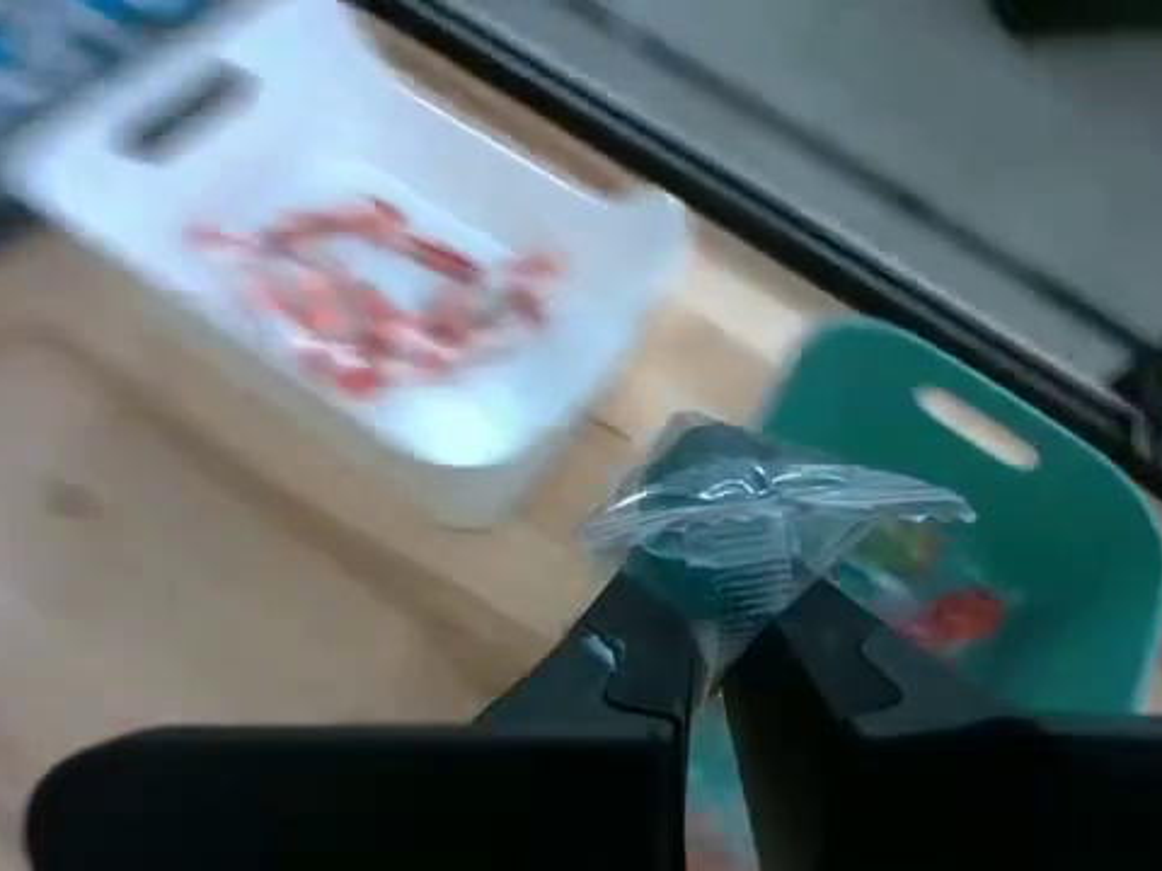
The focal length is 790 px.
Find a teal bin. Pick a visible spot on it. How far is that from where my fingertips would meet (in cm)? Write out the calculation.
Where the fingertips would meet: at (717, 565), depth ≈ 10.9 cm
Teal bin: at (1063, 540), depth ≈ 28.7 cm
Ahead = object depth − fingertip depth = 28.7 − 10.9 = 17.8 cm
Right of the fingertips ≈ 14.5 cm
Down from the fingertips ≈ 2.2 cm
Straight-line distance = √(ahead² + right² + down²) = √(17.8² + 14.5² + 2.2²) = 23.1 cm
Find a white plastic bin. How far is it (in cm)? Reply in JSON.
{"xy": [262, 122], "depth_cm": 32.7}
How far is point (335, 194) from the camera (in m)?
0.36
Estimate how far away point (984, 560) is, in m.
0.32
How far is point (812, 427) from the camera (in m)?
0.31
